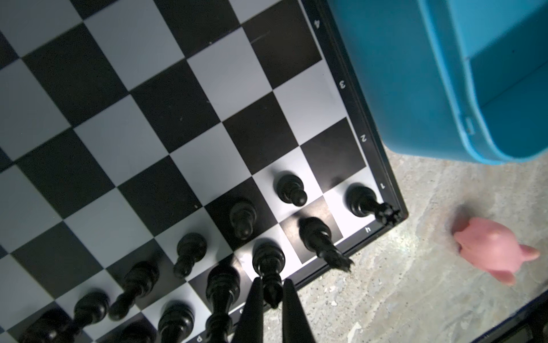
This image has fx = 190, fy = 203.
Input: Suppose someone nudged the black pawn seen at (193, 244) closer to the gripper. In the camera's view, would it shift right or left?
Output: Right.
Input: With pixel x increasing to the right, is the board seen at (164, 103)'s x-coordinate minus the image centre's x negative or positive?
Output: Negative.
